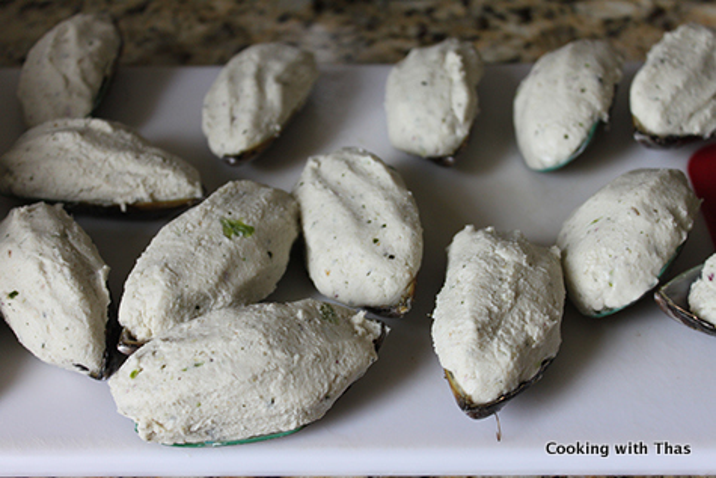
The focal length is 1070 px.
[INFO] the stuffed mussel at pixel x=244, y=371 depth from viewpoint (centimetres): 34.3
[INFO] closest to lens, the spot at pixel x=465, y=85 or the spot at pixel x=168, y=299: spot at pixel x=168, y=299
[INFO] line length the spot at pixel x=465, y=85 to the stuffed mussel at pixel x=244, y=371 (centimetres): 16.1
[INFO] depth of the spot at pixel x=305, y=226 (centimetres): 39.7
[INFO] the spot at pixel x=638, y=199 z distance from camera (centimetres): 38.4
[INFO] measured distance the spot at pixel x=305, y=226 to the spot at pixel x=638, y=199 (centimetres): 12.1
